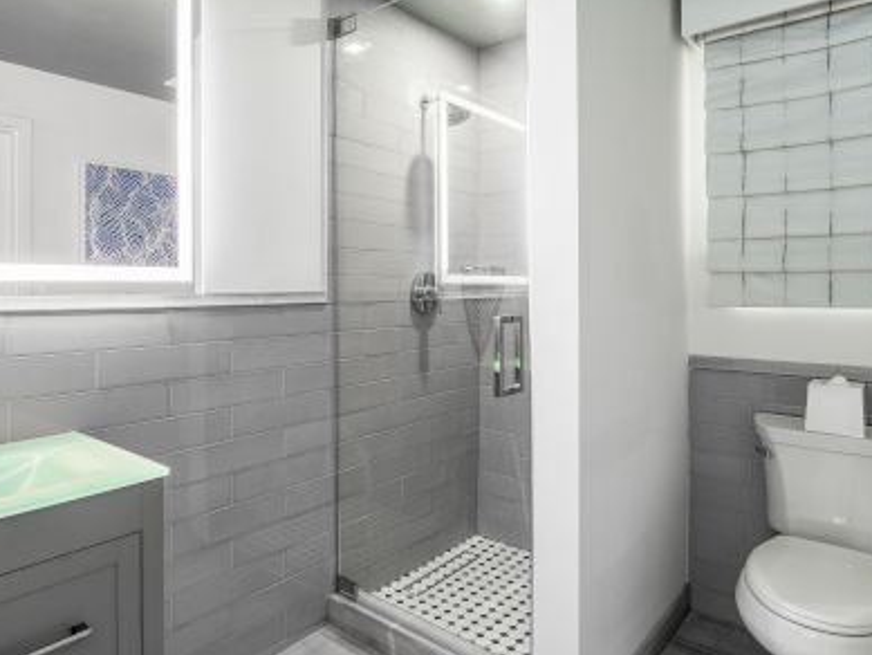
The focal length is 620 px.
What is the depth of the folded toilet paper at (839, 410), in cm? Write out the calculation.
Opposite edges: (836, 374), (837, 435)
True size ≈ 19.2 cm
Size in pixels = sqrt((837 - 836)^2 + (435 - 374)^2) = 61 px
Distance from the camera = focal length * true size / size in pixels = 620 * 19.2 / 61 = 195.1 cm
